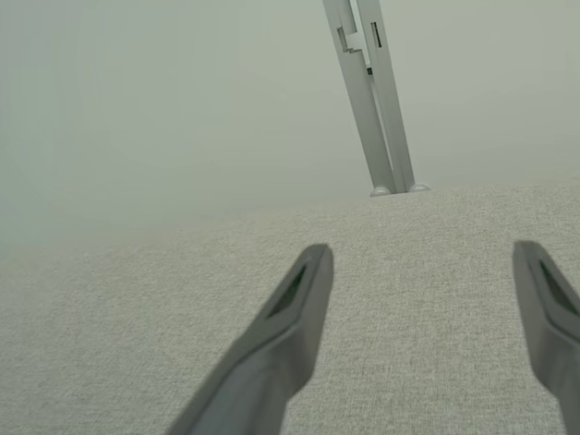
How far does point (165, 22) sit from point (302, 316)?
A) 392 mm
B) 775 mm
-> B
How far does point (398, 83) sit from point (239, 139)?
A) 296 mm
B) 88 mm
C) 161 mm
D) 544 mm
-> A
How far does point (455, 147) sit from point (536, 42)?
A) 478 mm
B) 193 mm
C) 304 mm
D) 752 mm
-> B
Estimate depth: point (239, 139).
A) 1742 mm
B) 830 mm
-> B
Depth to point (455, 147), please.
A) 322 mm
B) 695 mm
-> B
